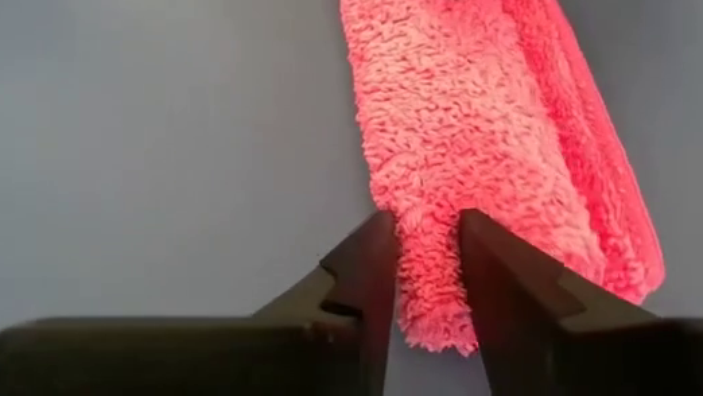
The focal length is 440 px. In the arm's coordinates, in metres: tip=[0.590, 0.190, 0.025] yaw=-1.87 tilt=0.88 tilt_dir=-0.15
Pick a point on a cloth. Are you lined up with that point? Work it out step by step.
Cloth: pixel (420, 272)
Spot straight below the gripper: (425, 229)
Gap right in the image ≈ -0.002 m
Gap up in the image ≈ -0.010 m
Image right, in the arm's axes = (cos(yaw), sin(yaw)) = (cos(-1.87), sin(-1.87)) = (-0.295, -0.956)
Image up, in the arm's axes = (-sin(yaw), cos(yaw)) = (0.956, -0.295)
Move = gap right * image right + gap up * image up = -0.002 * (-0.295, -0.956) + (-0.010) * (0.956, -0.295) = (-0.009, 0.005) m
Goal = tip + move = (0.590, 0.190) + (-0.009, 0.005) = (0.581, 0.195) m
Length of the move = sqrt((-0.009)^2 + 0.005^2) = 0.010 m
Lined up (within 0.02 m)? 0.010 < 0.02, so yes
